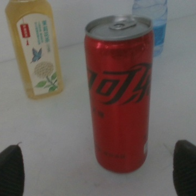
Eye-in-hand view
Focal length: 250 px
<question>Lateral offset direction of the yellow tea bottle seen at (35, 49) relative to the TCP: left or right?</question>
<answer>left</answer>
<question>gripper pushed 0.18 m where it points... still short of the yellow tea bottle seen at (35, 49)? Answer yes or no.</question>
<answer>yes</answer>
